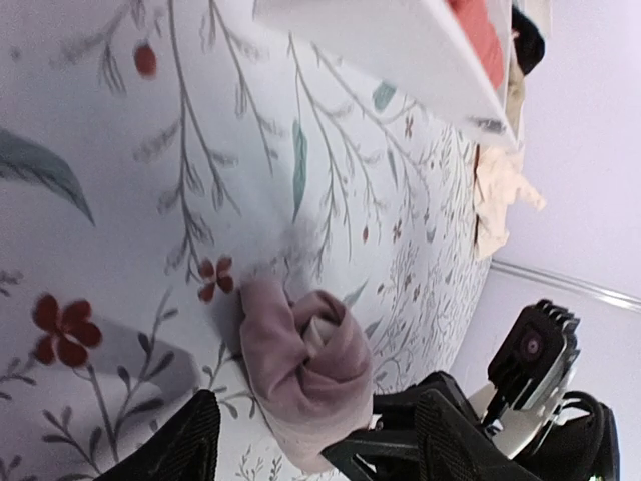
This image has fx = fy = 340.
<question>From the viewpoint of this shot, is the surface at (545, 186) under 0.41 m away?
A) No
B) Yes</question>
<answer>A)</answer>
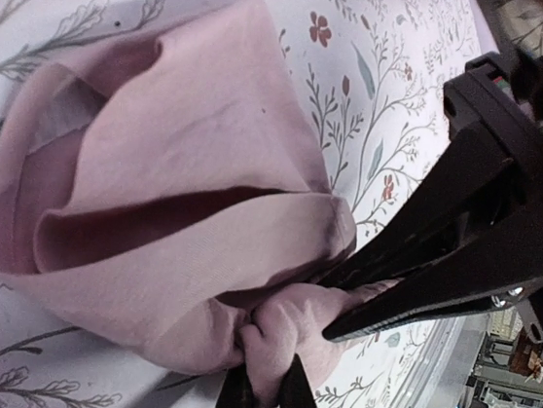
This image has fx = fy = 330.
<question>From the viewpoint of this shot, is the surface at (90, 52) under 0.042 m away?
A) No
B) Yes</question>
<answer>A)</answer>
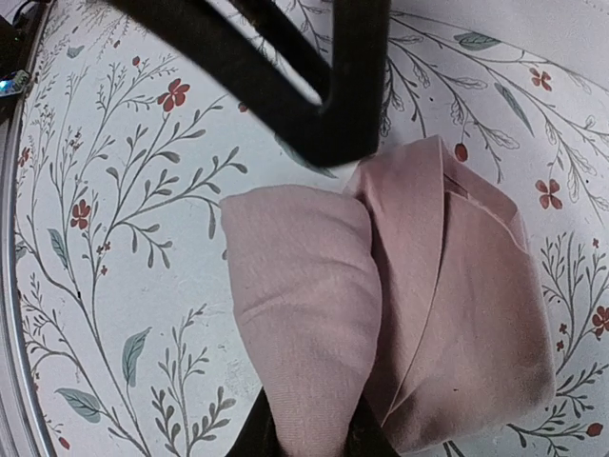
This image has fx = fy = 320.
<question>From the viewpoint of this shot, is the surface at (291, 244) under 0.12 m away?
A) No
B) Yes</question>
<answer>B)</answer>
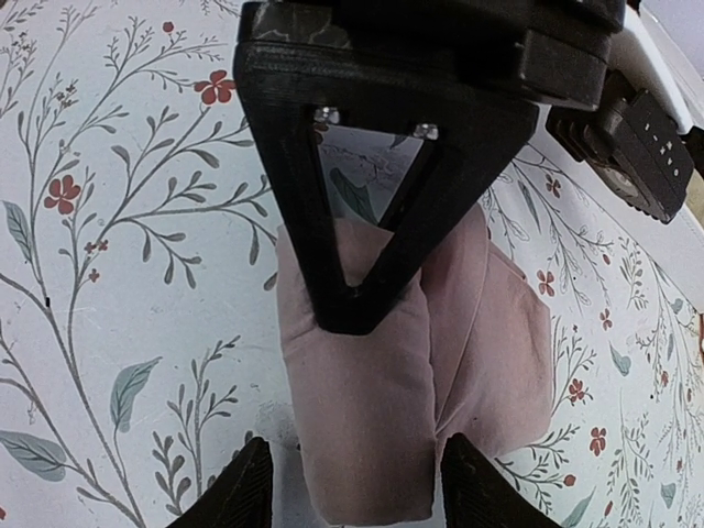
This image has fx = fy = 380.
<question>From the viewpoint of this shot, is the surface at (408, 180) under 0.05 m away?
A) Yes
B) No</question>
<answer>B)</answer>
